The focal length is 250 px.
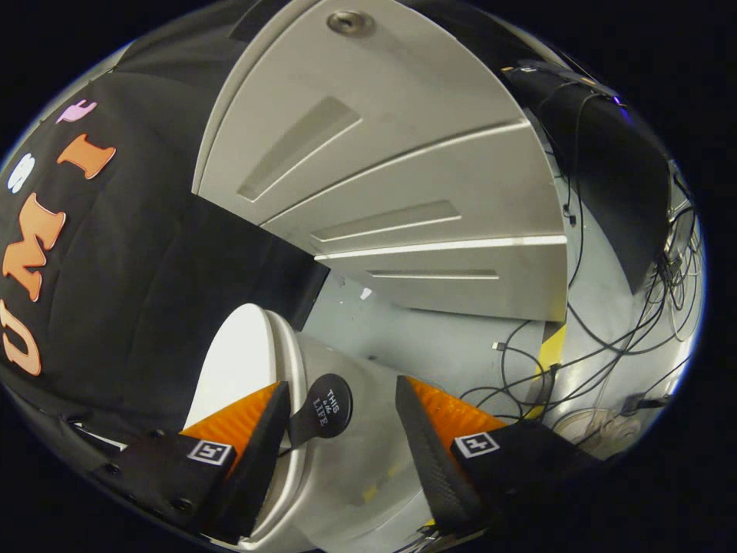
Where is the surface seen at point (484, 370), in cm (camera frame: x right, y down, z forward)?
(18.9, 16.6, 34.3)

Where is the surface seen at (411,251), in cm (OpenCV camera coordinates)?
(4.5, -2.9, 25.6)

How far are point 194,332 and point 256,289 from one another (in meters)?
0.32

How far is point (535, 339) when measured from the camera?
1.012 ft

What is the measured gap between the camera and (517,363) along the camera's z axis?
0.31 metres

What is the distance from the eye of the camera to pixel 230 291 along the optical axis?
0.83 m

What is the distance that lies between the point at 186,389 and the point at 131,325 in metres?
0.39

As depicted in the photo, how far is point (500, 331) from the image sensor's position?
36.4cm

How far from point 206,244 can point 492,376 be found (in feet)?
2.99

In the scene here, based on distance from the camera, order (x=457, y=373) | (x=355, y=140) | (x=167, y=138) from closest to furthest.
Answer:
1. (x=355, y=140)
2. (x=457, y=373)
3. (x=167, y=138)

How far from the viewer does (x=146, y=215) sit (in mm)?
552

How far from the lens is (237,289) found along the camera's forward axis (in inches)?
33.62

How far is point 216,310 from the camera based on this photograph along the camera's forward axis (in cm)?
80.5

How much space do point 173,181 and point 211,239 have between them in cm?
28.4

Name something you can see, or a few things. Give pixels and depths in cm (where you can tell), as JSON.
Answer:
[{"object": "grey panelled wall", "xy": [394, 177], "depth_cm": 16.9}, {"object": "toilet lid", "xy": [235, 361]}]

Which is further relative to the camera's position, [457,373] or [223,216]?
[223,216]

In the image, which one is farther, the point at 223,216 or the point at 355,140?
the point at 223,216

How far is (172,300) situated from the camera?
2.208 feet
